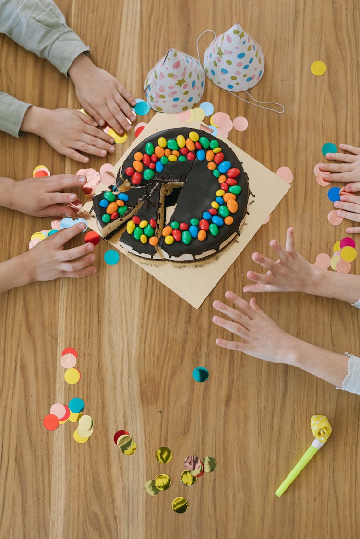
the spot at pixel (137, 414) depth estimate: 112.6 centimeters
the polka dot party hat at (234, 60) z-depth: 115.5 centimeters
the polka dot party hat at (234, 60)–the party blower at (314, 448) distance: 64.2 centimeters
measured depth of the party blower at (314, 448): 109.7 centimeters
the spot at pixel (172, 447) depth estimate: 111.6 centimeters
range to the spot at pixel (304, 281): 111.9 centimeters
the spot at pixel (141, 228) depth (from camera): 113.4 centimeters
